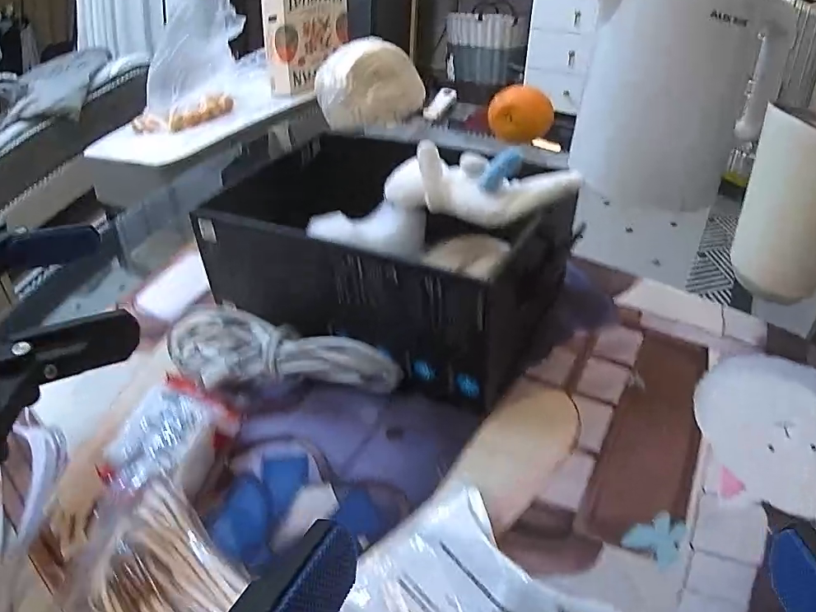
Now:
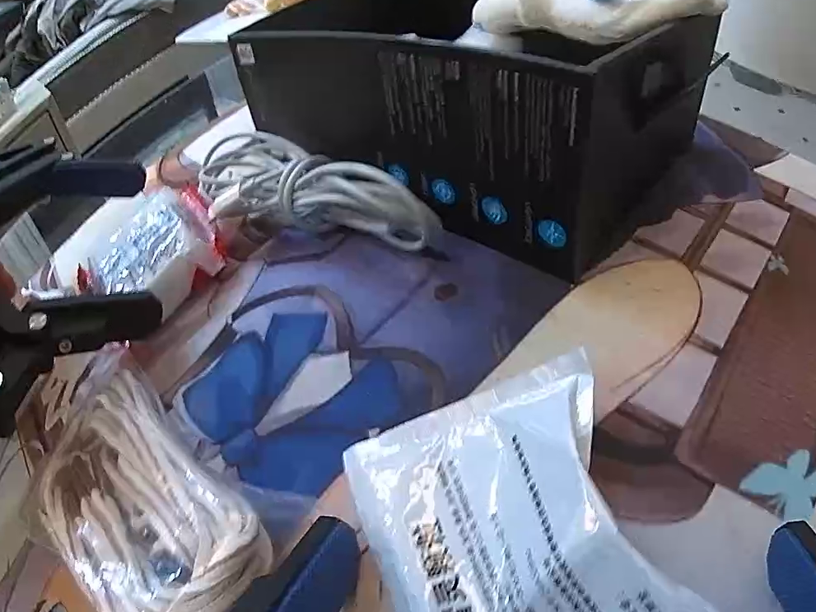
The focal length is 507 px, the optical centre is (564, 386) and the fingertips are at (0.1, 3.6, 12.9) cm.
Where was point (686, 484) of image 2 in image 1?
[584, 547]
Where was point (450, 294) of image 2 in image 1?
[398, 435]
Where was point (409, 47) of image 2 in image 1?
[354, 252]
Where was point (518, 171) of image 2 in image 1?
[441, 342]
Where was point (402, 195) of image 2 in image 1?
[370, 355]
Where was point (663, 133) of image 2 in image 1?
[540, 292]
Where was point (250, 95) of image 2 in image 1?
[209, 261]
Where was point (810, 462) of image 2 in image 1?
[671, 519]
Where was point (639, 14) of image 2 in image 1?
[518, 203]
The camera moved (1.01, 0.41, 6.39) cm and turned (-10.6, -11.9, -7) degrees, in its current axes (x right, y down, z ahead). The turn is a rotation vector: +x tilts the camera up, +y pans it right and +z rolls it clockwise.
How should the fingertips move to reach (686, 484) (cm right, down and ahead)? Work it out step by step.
Same point in image 1: (584, 547)
Lens distortion: too large to triangulate
Depth ≈ 12.9 cm
Right of the camera = (x − centre x) × depth / focal length = (686 − 564) × 12.9 / 507 = 3.1 cm
Down from the camera = (y − centre y) × depth / focal length = (484 − 386) × 12.9 / 507 = 2.5 cm
Offset = (right, down, depth) − fingertips = (3.1, 2.5, 12.9) − (0.1, 3.6, 12.9) = (3.0, -1.1, 0.0) cm
Between the fingers? maybe
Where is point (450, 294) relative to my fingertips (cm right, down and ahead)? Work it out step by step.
Same point in image 1: (398, 435)
Lens distortion: too large to triangulate
Depth ≈ 15.9 cm
Right of the camera ≈ -3.7 cm
Down from the camera ≈ -3.0 cm
Offset = (right, down, depth) − fingertips = (-3.7, -3.0, 15.9) − (0.1, 3.6, 12.9) = (-3.8, -6.6, 3.0) cm
Between the fingers? no
